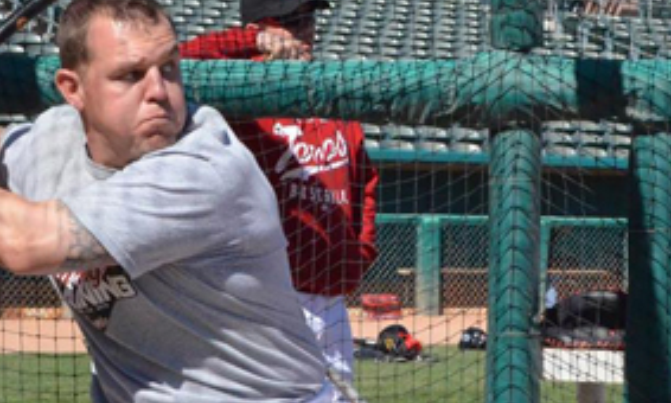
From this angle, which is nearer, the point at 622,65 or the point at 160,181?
the point at 160,181

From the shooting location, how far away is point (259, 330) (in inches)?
112

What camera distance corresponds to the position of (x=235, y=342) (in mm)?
2831

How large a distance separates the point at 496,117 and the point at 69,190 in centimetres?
129

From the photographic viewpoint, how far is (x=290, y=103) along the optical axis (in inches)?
153

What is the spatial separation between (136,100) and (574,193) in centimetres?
1223

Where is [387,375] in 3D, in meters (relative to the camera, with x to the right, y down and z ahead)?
(0.40, 1.32, 10.77)

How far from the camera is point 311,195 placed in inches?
183

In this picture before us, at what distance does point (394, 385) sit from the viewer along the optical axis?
1016 cm

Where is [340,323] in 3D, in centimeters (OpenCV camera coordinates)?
(2, 41, 475)

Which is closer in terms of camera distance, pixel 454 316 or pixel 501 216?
pixel 501 216

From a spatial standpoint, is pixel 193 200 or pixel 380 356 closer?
pixel 193 200

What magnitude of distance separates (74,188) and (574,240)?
35.6 ft

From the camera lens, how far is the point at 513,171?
3768 mm

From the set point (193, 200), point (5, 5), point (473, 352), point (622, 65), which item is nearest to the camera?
point (193, 200)

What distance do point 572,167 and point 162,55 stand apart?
264 inches

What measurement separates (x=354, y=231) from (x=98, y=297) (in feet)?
6.66

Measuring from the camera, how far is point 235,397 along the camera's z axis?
283cm

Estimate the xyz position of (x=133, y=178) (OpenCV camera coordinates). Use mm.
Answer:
(-375, -42, 2677)

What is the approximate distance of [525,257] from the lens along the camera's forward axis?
3.76 m

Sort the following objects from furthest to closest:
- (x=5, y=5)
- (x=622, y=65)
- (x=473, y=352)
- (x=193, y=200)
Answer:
(x=473, y=352)
(x=5, y=5)
(x=622, y=65)
(x=193, y=200)

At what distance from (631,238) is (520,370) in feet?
1.53

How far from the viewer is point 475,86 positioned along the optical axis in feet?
12.3
